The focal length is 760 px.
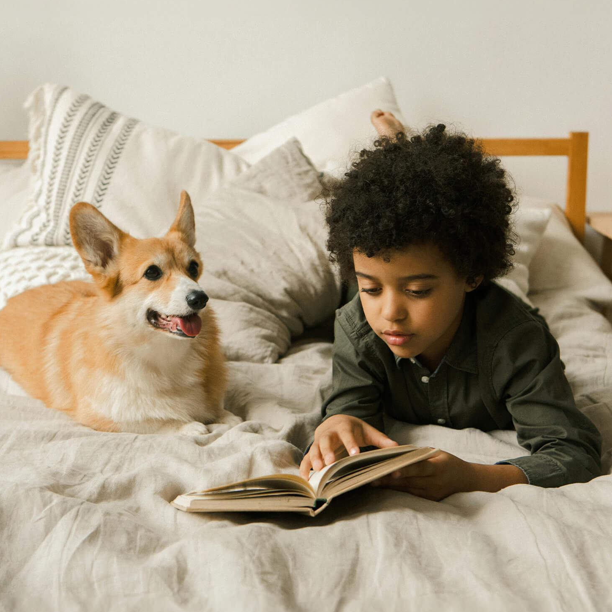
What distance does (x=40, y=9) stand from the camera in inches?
95.1

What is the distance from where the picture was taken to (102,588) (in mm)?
722

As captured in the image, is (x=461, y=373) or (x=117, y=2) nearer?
(x=461, y=373)

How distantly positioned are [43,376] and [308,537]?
709 millimetres

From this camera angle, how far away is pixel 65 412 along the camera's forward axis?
50.1 inches

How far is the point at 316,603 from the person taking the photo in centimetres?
70

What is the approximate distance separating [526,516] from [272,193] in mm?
1095

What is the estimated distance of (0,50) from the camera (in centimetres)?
245

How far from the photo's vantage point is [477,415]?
117 cm

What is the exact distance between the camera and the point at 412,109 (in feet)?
7.87

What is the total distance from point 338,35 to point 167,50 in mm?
536

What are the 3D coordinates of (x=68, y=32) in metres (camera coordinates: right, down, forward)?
(-0.75, -0.86, 2.43)

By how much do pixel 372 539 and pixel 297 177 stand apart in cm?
111

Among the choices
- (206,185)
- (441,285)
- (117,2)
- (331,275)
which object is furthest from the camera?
(117,2)

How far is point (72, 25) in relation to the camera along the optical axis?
2.42 m

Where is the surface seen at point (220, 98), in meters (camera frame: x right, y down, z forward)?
(-0.27, -0.66, 2.43)

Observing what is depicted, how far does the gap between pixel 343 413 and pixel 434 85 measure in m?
1.54

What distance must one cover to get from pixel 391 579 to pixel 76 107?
1.65m

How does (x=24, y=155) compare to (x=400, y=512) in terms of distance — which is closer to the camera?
(x=400, y=512)

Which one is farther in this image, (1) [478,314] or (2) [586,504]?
(1) [478,314]

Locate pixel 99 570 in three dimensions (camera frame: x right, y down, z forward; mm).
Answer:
(-199, 255, 741)

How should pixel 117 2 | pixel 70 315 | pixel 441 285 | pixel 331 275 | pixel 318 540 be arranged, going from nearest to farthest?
pixel 318 540
pixel 441 285
pixel 70 315
pixel 331 275
pixel 117 2

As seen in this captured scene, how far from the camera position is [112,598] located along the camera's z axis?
710 millimetres
